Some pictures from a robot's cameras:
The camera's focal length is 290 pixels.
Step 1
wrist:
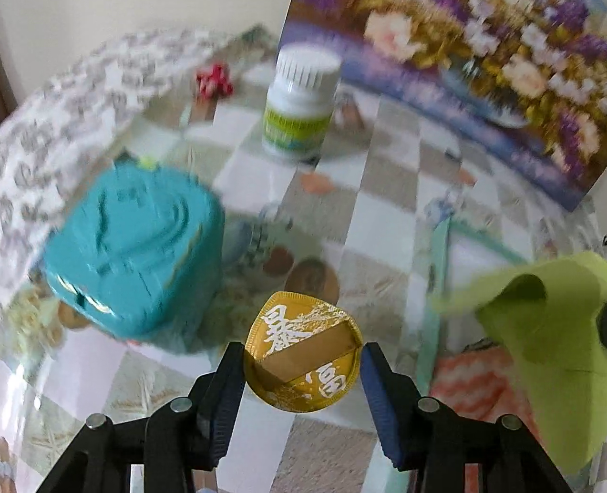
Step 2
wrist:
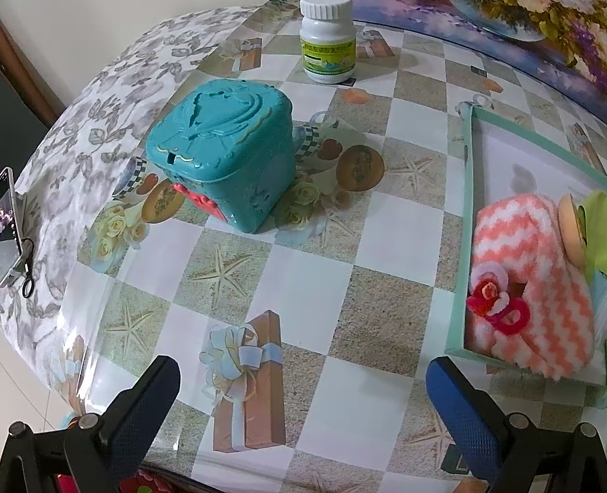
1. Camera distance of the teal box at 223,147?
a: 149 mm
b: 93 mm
a
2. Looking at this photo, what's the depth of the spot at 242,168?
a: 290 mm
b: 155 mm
b
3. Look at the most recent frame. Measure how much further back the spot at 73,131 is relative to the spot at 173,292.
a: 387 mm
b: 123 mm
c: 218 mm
b
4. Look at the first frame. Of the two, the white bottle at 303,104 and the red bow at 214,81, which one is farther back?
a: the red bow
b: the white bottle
a
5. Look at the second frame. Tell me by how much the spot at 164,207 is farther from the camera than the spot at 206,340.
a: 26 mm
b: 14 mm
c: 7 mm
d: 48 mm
d
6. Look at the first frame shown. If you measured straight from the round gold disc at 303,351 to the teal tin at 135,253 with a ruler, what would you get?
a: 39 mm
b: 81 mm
b
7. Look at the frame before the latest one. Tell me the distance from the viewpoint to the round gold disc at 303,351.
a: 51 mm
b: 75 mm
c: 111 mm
c
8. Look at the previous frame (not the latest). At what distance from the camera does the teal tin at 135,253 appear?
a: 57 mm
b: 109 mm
b
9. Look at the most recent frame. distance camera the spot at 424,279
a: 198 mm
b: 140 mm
a
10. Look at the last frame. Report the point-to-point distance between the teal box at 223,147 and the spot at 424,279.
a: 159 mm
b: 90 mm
a
